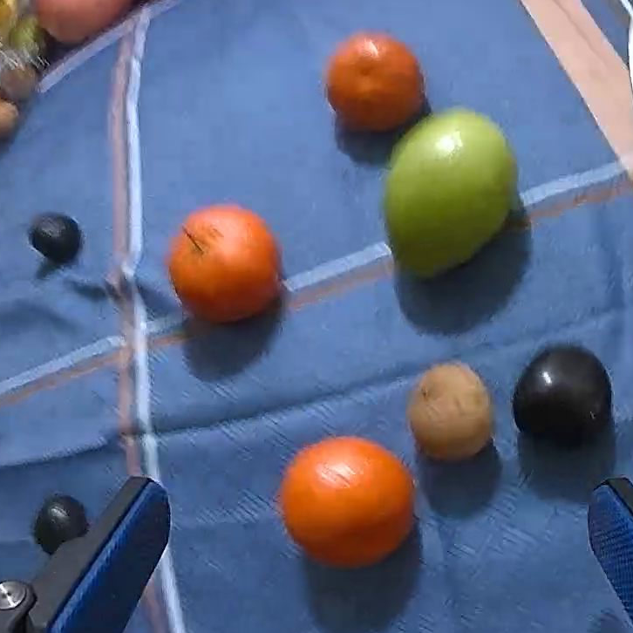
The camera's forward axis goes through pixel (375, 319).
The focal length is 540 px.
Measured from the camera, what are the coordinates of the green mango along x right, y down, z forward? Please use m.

(0.021, -0.041, 0.147)

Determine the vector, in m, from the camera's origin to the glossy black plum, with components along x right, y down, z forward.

(0.048, 0.016, 0.133)

